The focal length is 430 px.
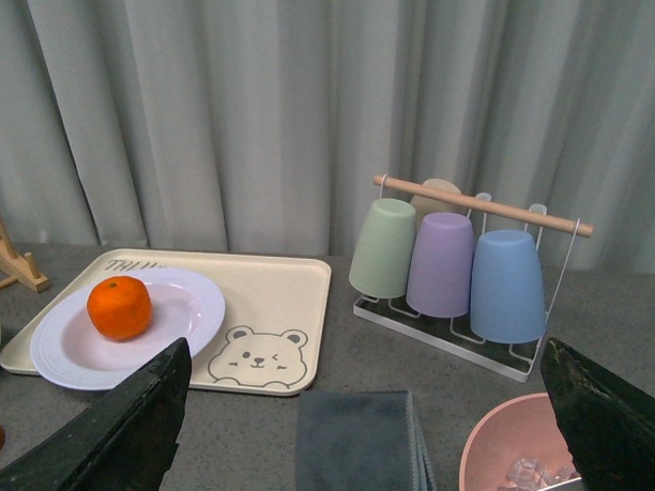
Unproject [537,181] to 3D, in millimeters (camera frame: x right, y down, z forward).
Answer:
(323, -99, 658)

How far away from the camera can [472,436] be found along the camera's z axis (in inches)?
12.04

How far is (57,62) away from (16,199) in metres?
0.278

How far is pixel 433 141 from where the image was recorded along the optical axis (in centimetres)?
65.9

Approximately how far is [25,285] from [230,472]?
1.568ft

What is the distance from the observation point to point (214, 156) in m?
0.663

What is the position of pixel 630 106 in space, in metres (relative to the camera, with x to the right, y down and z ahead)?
(0.417, -0.191, 0.589)

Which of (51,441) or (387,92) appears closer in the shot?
(51,441)

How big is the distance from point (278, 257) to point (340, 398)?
309mm

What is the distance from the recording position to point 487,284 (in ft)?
1.478

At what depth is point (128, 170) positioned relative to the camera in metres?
0.686

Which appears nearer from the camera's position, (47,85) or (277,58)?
(277,58)

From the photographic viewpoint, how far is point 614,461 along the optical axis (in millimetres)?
78

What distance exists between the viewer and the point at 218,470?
383 mm

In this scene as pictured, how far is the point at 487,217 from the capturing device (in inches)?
19.99

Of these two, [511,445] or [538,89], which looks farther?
[538,89]

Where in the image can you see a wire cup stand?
(466, 313)
